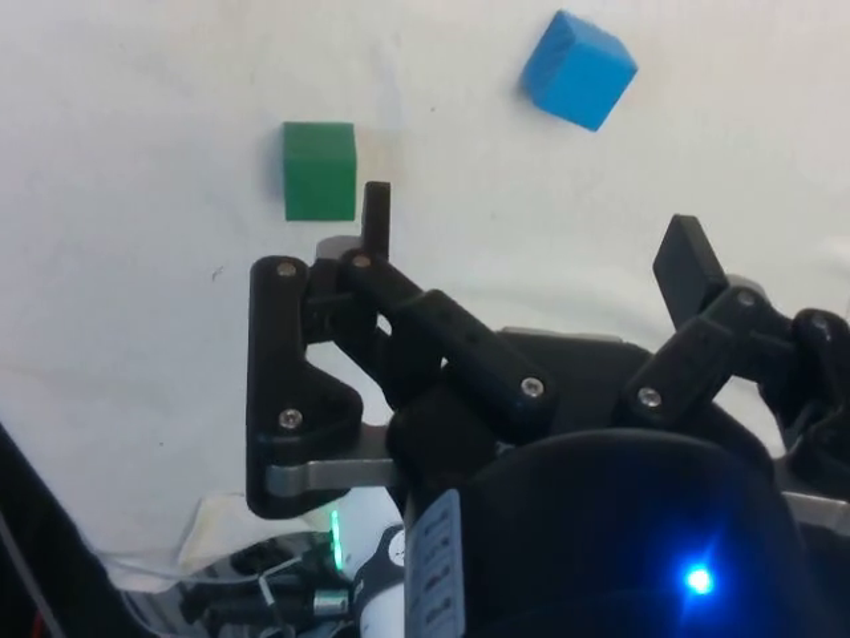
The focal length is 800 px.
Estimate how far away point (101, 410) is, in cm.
73.3
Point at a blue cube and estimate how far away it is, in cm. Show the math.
Position in the image: (579, 69)
Opposite edges: (535, 48), (619, 97)
Size in pixels = √((619 − 535)² + (97 − 48)²) = 97 px
Physical size ≈ 6.7 cm
Depth = focal length × physical size ÷ size in pixels = 800 × 6.7 ÷ 97 = 55.3 cm
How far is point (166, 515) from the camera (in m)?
0.84
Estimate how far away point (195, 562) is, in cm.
89.9
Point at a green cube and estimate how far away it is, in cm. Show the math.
Position in the image: (320, 153)
Opposite edges: (320, 122), (320, 219)
Size in pixels = 219 − 122 = 97 px
Physical size ≈ 6.8 cm
Depth = focal length × physical size ÷ size in pixels = 800 × 6.8 ÷ 97 = 56.1 cm
